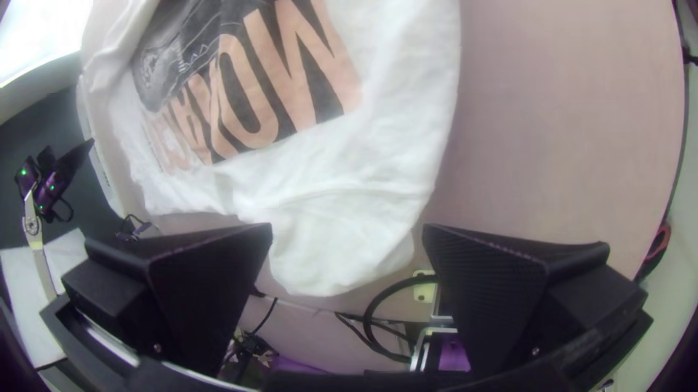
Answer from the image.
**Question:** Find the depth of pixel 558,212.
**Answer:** 15.0 centimetres

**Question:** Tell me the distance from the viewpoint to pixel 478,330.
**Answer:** 6.2 centimetres

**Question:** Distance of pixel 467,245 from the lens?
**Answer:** 7.3 centimetres

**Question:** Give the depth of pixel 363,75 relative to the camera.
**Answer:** 16.4 centimetres

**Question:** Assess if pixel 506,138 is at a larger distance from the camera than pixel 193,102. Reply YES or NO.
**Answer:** NO

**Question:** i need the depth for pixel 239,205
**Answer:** 25.8 centimetres

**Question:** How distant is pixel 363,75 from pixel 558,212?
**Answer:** 19.1 centimetres

